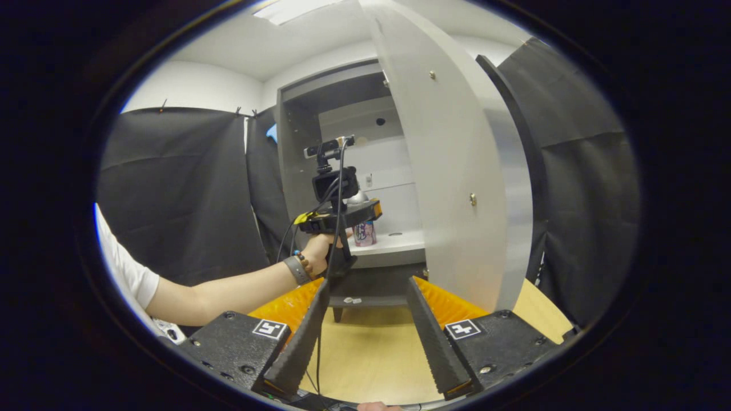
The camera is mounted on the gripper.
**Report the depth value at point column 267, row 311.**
Maybe 8.3cm.

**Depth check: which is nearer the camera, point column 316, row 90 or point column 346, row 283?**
point column 316, row 90

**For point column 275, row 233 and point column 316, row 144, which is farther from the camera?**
Point column 275, row 233, by depth.

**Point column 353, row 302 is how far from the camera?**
Depth: 49.8cm.

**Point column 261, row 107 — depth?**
About 117.2cm from the camera.

